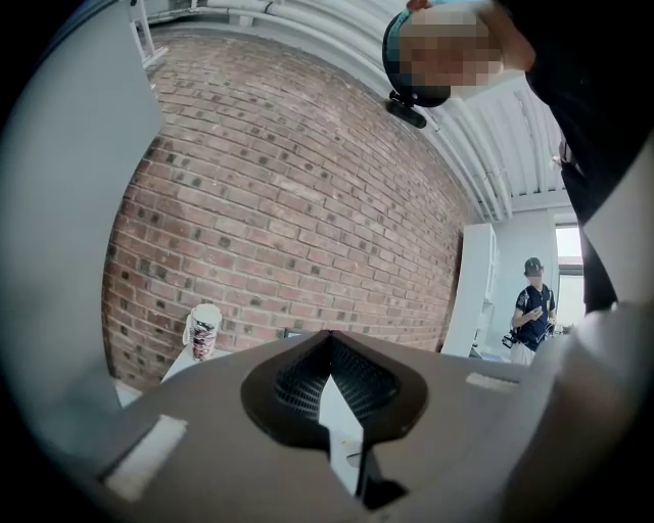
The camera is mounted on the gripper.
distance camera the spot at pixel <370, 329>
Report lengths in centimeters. 75.0 centimeters
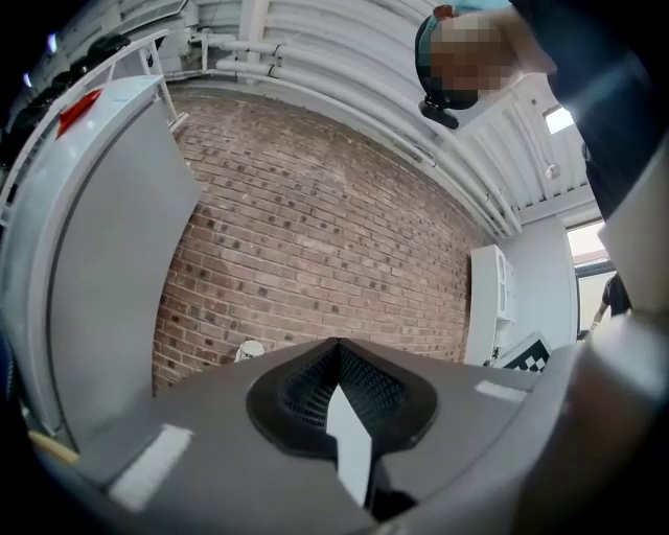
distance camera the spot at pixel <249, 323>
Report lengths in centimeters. 61.3 centimeters
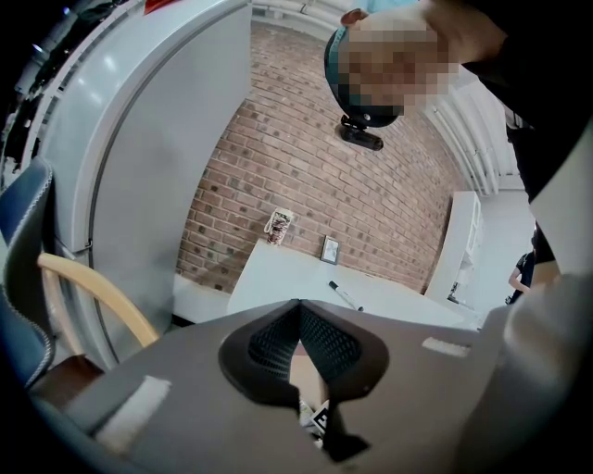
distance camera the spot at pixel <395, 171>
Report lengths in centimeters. 85.6 centimeters
